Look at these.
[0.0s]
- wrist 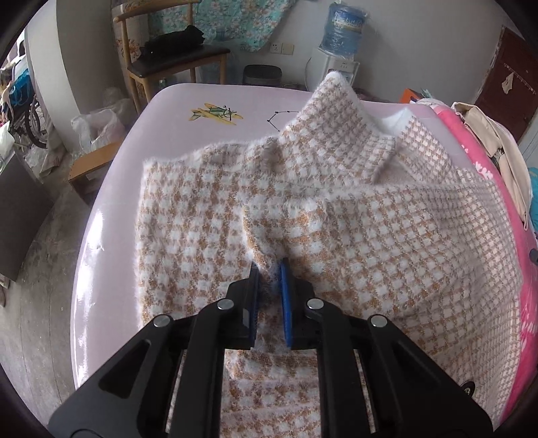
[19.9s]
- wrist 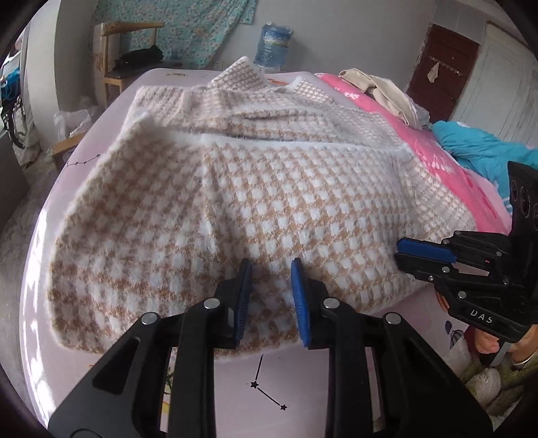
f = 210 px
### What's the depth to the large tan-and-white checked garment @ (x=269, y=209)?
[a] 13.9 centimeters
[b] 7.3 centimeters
a

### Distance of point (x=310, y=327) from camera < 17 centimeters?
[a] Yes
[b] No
a

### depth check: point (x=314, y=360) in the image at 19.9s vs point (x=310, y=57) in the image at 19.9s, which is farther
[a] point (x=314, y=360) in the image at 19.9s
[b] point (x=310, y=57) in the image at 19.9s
b

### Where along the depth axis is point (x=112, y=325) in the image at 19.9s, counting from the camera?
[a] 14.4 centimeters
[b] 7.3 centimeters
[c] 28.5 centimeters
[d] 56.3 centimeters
b

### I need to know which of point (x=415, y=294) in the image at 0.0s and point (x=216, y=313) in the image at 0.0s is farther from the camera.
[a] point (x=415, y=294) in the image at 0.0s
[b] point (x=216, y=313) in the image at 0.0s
a

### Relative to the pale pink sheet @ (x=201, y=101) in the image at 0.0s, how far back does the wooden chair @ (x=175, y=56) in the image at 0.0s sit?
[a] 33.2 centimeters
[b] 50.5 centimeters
a

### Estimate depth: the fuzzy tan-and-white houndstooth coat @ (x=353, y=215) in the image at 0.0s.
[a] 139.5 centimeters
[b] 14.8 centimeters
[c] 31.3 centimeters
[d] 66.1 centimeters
b

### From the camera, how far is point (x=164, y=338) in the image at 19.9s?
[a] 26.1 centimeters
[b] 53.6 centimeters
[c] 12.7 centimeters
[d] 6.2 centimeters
d

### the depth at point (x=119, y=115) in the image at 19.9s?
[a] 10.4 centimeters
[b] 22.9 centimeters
b

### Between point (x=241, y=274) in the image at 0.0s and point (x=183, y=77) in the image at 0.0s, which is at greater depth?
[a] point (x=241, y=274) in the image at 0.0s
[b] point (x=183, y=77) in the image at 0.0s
b

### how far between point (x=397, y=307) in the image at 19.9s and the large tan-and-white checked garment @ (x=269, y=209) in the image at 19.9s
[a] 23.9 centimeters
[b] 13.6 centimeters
b

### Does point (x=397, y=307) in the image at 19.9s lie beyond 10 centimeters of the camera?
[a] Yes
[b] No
a

